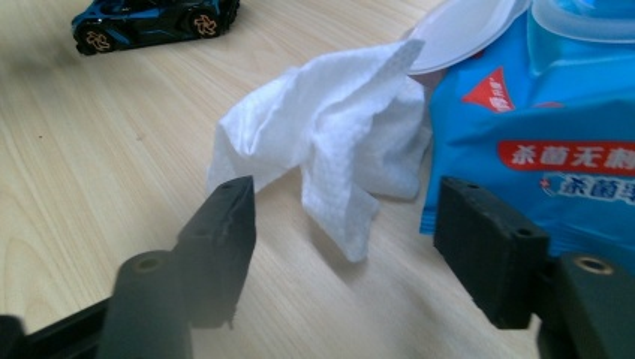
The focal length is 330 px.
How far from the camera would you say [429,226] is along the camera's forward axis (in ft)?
0.33

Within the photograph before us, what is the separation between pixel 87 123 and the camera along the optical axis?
217 mm

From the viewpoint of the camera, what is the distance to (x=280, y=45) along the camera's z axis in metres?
0.24

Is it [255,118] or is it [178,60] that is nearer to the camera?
[255,118]

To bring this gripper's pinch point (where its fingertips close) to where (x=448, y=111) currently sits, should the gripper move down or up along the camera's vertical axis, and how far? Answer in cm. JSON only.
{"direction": "up", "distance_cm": 3.2}

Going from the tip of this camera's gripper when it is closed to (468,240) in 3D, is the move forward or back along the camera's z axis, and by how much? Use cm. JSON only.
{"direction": "back", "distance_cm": 3.1}

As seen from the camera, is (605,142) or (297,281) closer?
(605,142)

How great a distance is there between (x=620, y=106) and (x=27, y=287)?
0.24m

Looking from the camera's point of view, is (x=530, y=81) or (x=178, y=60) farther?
(x=178, y=60)

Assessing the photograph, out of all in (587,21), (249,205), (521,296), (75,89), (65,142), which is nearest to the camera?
(521,296)

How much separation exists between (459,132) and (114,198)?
0.17 m

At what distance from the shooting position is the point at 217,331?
0.13 m

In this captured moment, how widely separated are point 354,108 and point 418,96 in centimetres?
3.9

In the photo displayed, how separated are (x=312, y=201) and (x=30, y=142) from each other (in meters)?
0.20

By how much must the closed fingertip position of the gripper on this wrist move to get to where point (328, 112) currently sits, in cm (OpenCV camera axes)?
(-0.4, -3.4, 2.3)

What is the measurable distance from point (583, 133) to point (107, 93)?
27.3cm

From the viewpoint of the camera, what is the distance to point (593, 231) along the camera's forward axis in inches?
4.10

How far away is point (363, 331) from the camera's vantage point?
0.407 ft

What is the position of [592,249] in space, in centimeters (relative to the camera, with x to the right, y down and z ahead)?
(9.0, 2.3, 10.6)

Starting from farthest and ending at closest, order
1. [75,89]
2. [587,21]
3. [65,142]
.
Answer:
[75,89] → [65,142] → [587,21]

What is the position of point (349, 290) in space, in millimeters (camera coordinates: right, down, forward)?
(14, 46, 133)

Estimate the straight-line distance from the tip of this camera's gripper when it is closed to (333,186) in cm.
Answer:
1.4

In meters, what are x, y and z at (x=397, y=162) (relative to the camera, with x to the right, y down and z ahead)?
(0.038, -0.008, 0.151)

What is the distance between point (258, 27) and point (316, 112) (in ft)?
0.54

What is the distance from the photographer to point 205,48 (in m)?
0.25

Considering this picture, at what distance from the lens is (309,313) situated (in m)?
0.13

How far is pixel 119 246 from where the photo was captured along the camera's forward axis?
6.24 inches
